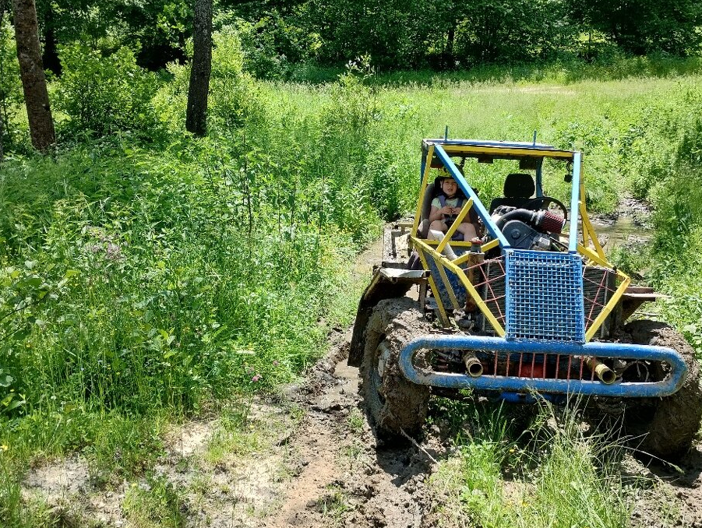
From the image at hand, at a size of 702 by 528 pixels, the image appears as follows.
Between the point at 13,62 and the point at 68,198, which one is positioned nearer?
the point at 68,198

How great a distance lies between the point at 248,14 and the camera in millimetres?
36994

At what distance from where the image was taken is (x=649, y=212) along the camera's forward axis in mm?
12365

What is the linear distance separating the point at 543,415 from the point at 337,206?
660cm

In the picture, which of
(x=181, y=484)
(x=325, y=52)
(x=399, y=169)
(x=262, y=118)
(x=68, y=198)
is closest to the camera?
(x=181, y=484)

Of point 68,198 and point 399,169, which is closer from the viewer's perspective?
point 68,198

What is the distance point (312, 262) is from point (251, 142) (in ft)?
14.9

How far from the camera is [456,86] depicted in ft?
89.4

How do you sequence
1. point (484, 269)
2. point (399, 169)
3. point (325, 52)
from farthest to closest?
point (325, 52) → point (399, 169) → point (484, 269)

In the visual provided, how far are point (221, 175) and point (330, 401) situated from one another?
3.99 metres

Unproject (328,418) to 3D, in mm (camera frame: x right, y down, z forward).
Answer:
(-184, 1271, 5725)

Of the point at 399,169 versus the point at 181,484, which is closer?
the point at 181,484

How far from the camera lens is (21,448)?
4334mm

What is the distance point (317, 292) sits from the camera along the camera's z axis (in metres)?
8.12

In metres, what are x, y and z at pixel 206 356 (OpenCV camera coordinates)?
(-1.19, 0.76, 5.78)

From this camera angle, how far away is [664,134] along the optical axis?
14.8m

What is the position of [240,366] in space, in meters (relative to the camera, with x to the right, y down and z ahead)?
(-0.94, 0.88, 6.00)

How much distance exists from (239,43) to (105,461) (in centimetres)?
1888

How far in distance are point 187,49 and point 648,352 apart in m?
16.0

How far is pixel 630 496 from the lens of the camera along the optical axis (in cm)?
418

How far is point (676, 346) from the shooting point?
4.91m

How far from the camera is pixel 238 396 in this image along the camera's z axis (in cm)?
576

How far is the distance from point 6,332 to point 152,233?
1.90 m
